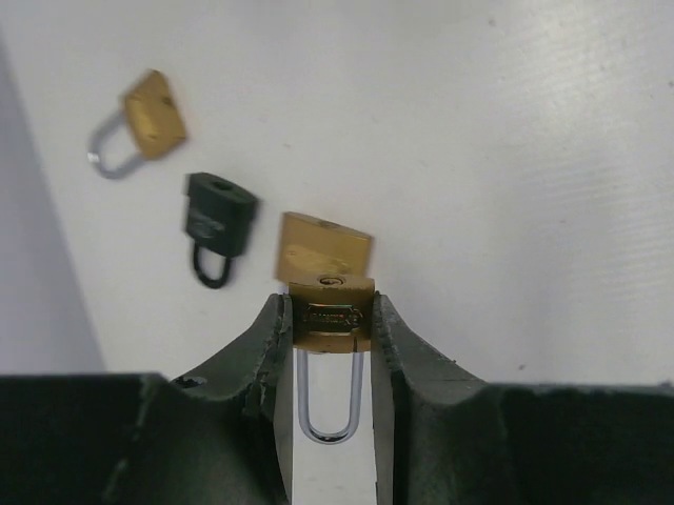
The photo places the spot at [369, 124] at a depth of 0.257 metres.
The photo places the spot at [423, 20] at a depth of 0.230 metres.
The photo places the spot at [425, 243] at a depth of 0.257 metres.
The photo places the spot at [2, 331] at a depth of 0.404 metres.
The photo places the spot at [70, 224] at a depth of 0.427 metres.
The photo places the spot at [554, 413] at a depth of 0.031 metres.
The range from the camera to the spot at [110, 240] is 0.401 metres.
The vector from the spot at [369, 124] to the spot at [2, 331] has a length of 0.411 metres.
